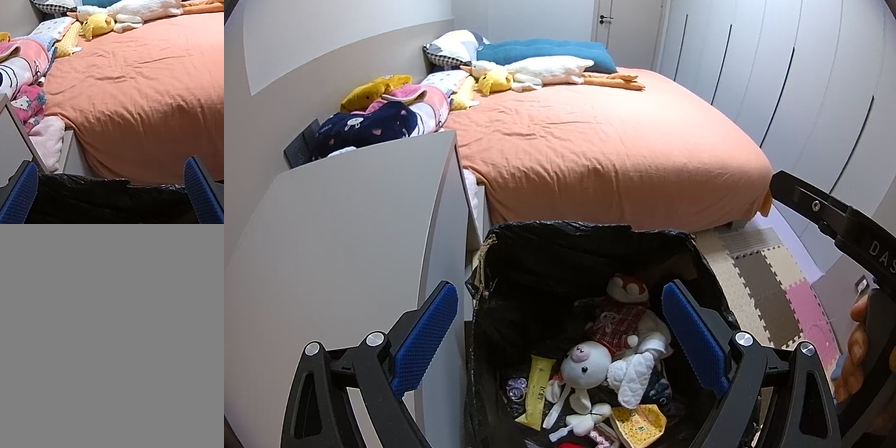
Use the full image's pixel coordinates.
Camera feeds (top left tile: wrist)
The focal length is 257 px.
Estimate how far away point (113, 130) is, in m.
0.891
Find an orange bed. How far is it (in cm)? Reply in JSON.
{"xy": [214, 76], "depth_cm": 90.8}
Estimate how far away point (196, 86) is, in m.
0.890
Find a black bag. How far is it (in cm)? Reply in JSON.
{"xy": [94, 197], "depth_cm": 36.4}
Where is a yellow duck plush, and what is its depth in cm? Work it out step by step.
Position in the image: (96, 24)
Edges: (81, 31), (113, 19)
Span in the image = √((113 - 81)² + (31 - 19)²) = 34 px
True span ≈ 21.4 cm
Distance from the camera = focal length · true span / span in the image = 257 · 21.4 / 34 = 161.8 cm
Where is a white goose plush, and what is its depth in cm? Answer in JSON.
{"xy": [140, 8], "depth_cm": 154.1}
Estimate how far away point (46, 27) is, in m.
1.664
